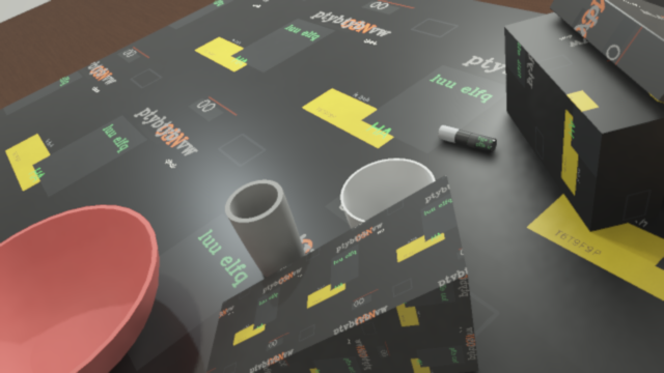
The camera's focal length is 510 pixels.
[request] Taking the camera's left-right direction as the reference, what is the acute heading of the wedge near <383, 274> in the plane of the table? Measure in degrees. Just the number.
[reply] 2
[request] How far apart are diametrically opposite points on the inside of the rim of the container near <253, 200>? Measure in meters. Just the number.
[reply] 0.03
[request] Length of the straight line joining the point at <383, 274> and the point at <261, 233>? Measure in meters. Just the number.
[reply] 0.09
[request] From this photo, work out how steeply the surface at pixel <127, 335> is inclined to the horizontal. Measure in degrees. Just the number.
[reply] 66
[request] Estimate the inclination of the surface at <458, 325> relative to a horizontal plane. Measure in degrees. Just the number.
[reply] 90
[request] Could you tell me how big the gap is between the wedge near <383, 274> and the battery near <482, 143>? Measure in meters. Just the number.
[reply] 0.11
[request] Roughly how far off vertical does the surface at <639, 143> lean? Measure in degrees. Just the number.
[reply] 0
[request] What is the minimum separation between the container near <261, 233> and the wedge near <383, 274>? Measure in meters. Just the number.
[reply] 0.01
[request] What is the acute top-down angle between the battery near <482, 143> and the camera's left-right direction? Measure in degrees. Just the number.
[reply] 41
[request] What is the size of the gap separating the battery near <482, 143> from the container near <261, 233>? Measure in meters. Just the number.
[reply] 0.14
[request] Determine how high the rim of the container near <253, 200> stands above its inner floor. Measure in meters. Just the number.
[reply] 0.05
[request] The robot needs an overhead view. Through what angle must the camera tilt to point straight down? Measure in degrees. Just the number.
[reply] 50
